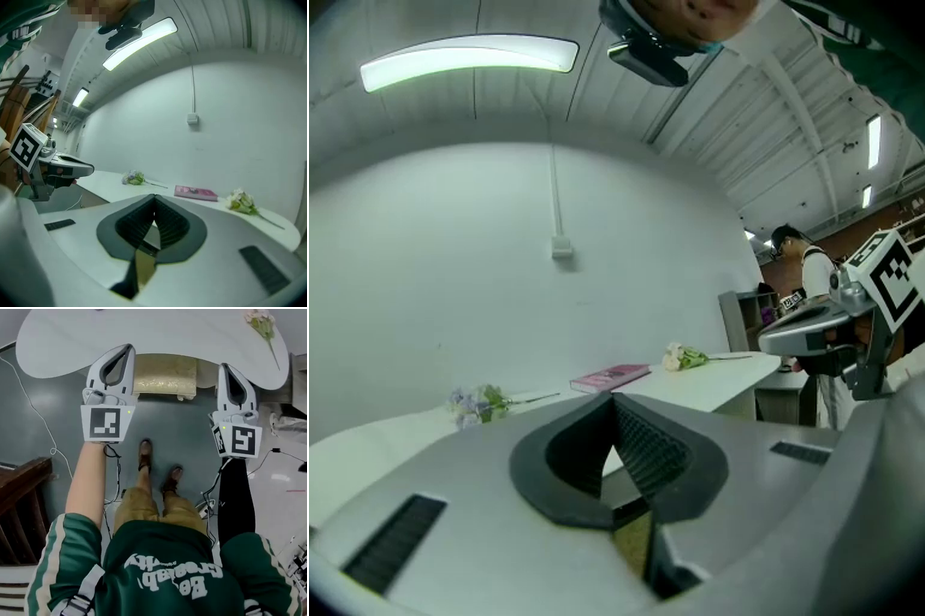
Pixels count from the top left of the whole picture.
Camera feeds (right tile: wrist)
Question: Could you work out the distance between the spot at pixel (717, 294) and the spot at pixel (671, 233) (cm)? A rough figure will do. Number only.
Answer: 52

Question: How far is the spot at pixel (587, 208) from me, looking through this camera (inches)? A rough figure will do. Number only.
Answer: 36

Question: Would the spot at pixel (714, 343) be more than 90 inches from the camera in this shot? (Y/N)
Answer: N

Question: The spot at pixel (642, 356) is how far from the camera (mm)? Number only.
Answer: 821

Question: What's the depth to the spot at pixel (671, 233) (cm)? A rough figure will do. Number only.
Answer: 113

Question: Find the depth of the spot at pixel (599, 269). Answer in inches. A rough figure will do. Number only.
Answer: 33

